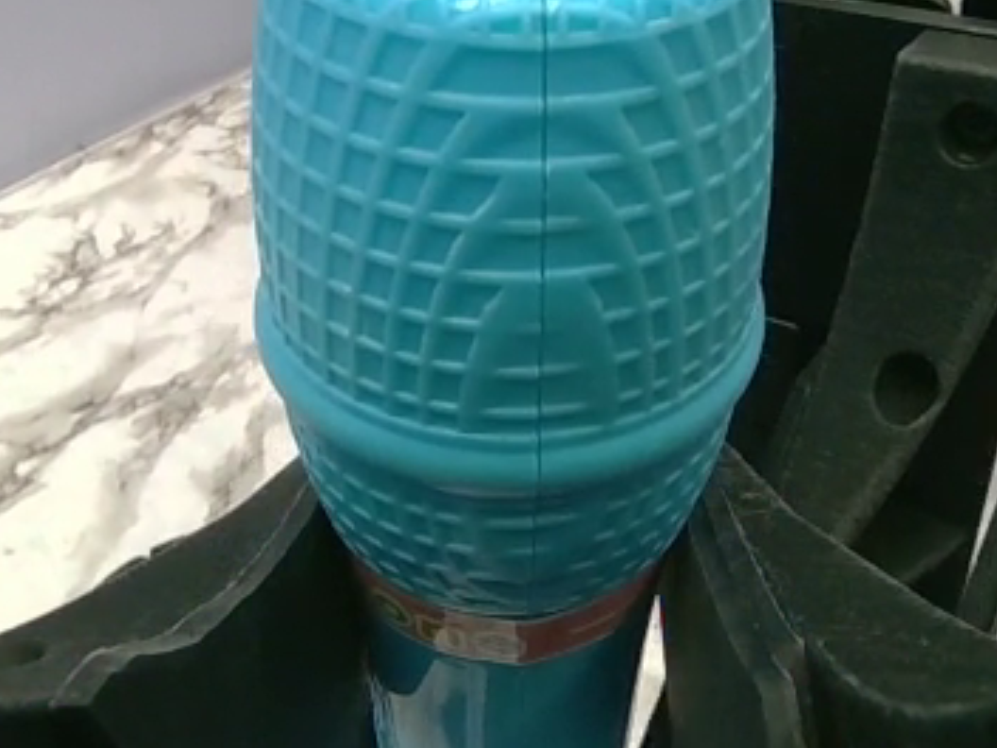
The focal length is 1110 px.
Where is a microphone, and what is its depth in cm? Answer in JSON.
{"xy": [508, 179], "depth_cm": 7.0}
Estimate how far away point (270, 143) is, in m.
0.07
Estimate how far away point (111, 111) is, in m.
0.88
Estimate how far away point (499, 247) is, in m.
0.07
